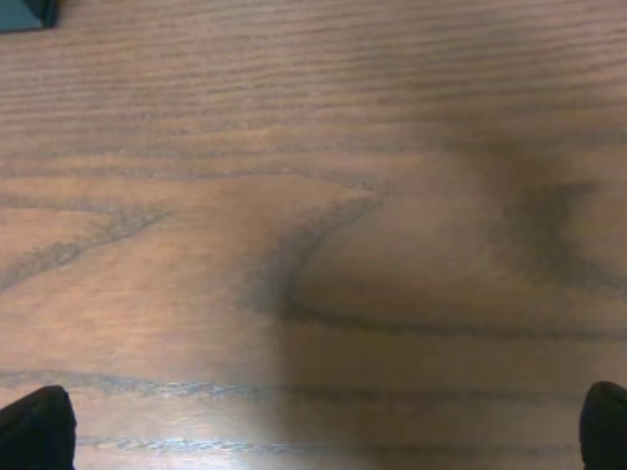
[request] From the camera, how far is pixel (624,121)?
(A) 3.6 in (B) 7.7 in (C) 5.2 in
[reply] B
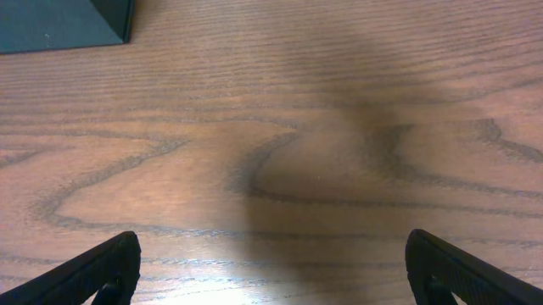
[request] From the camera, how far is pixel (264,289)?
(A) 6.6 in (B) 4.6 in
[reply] A
